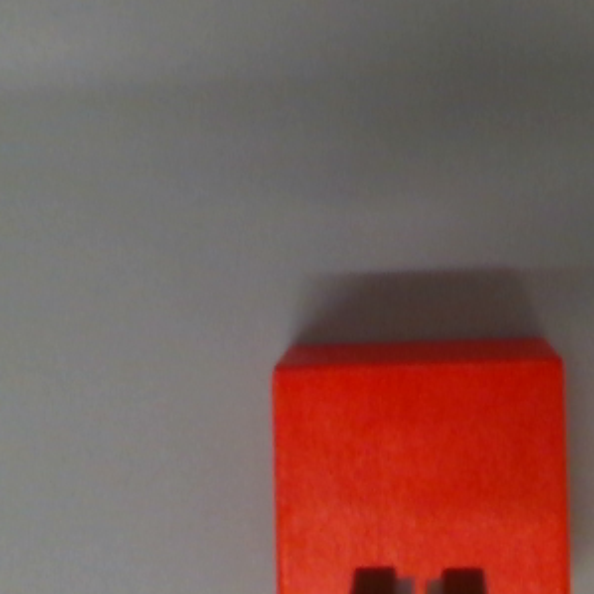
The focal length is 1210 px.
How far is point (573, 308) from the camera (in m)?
0.20
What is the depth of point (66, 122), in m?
0.20
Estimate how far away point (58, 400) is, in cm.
20.0
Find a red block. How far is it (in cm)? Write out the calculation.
Location: (418, 451)
Edge pixels: (277, 499), (565, 490)
Span in the image = √((565 − 277)² + (499 − 490)²) = 288 px
Real span ≈ 4.3 cm
Distance from the camera = focal length × real span ÷ span in the image = 1210 × 4.3 ÷ 288 = 18.1 cm
